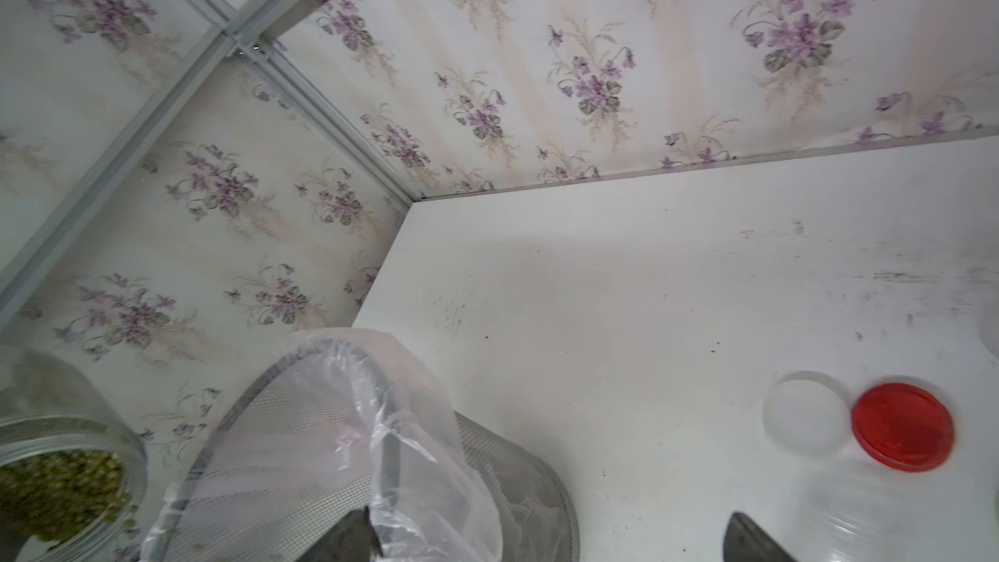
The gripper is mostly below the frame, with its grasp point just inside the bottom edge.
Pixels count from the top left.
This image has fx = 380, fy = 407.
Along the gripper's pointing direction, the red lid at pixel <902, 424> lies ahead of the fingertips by 0.17 m.
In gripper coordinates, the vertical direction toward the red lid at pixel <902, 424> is down.
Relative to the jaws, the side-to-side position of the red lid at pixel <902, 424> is 0.28 m to the right.
